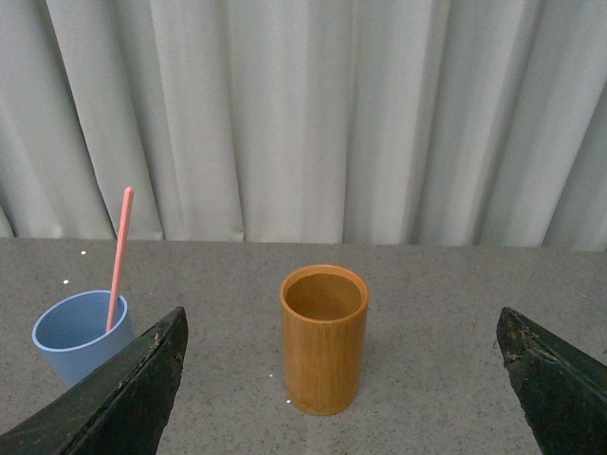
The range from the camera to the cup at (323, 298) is 37.6 centimetres.
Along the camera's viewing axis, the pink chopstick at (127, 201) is 35.7 centimetres out.
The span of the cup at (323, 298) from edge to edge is 7.3 centimetres.
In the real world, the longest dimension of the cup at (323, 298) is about 15.0 centimetres.
